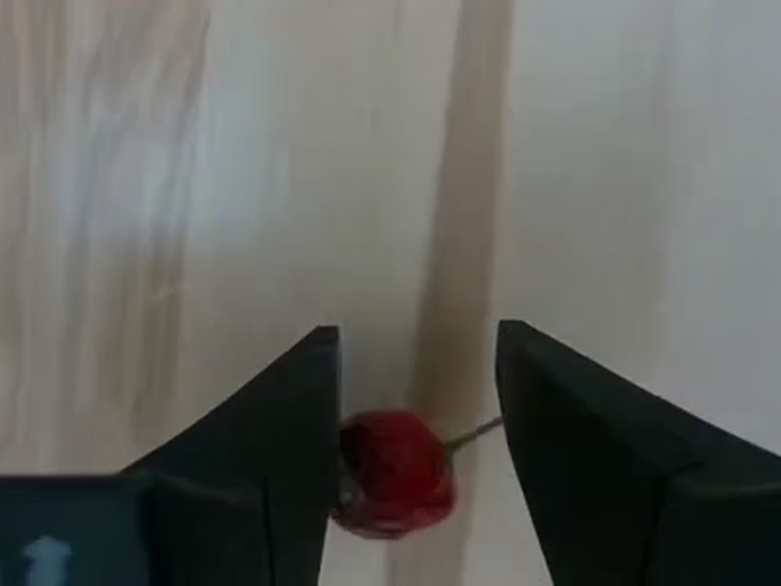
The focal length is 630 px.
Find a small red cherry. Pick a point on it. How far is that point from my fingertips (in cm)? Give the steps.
Where the fingertips would meet: at (416, 351), depth ≈ 11.0 cm
Small red cherry: at (397, 465), depth ≈ 10.2 cm
Forward = object depth - fingertip depth = 10.2 - 11.0 = -0.8 cm
Right of the fingertips ≈ -0.4 cm
Down from the fingertips ≈ 1.7 cm
Distance = √(forward² + right² + down²) = √((-0.8)² + (-0.4)² + 1.7²) = 1.9 cm
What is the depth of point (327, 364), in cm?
8.9
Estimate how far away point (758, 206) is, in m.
0.11
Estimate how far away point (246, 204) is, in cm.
11.4
